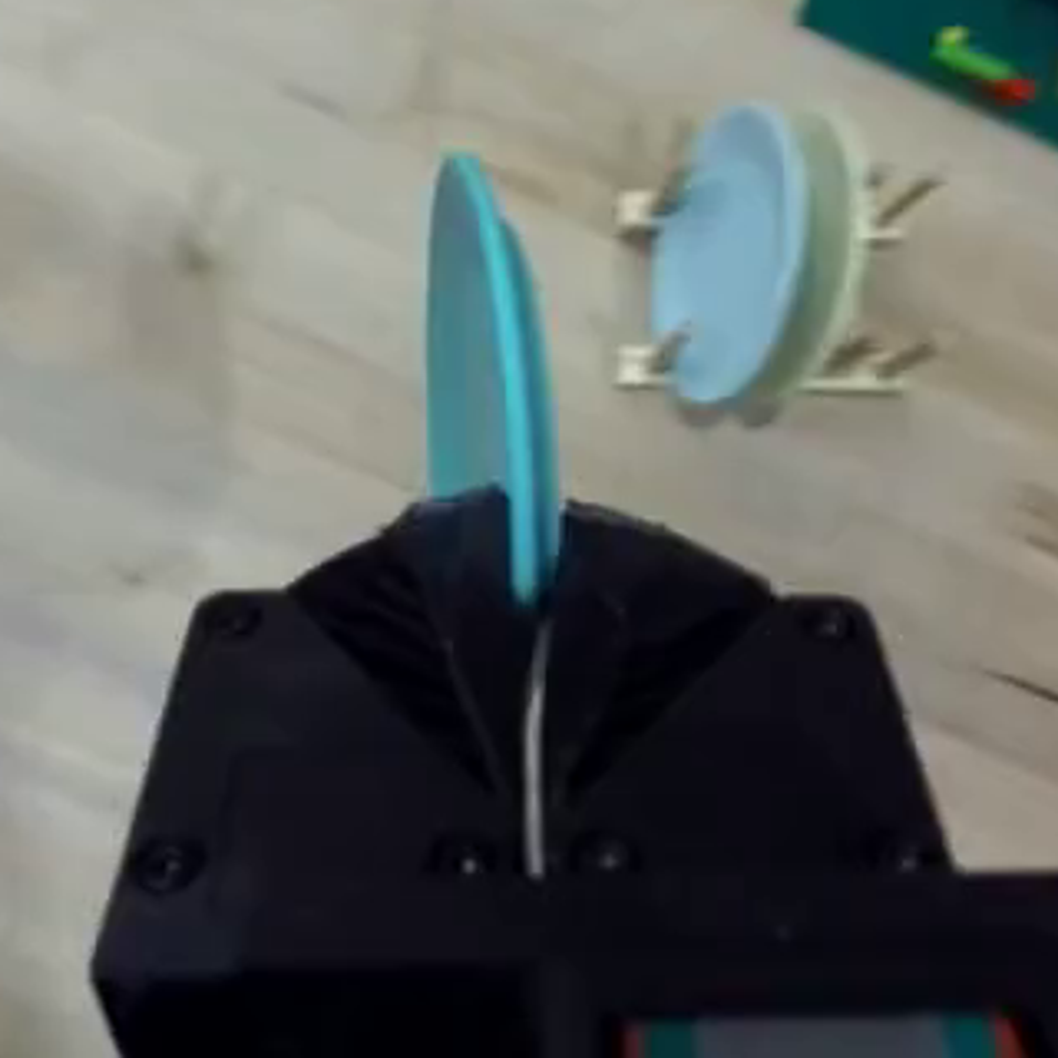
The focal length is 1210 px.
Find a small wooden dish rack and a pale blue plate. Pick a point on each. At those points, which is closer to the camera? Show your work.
Small wooden dish rack: pixel (874, 365), depth ≈ 51.9 cm
Pale blue plate: pixel (722, 259), depth ≈ 46.4 cm
Depths: 46.4 < 51.9
Closer: pale blue plate
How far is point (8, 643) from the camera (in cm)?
46.8
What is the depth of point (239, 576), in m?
0.485
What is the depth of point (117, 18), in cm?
50.9
